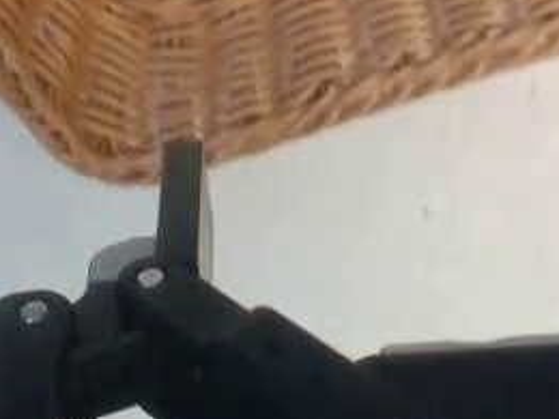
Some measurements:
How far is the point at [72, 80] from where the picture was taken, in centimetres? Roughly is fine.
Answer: 45
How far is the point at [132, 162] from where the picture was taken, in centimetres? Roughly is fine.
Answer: 45
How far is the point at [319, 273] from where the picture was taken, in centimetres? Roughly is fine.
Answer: 56
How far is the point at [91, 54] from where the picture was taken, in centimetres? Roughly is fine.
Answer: 46
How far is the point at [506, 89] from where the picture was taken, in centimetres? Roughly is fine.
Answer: 50
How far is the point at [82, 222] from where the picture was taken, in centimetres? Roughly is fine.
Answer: 55
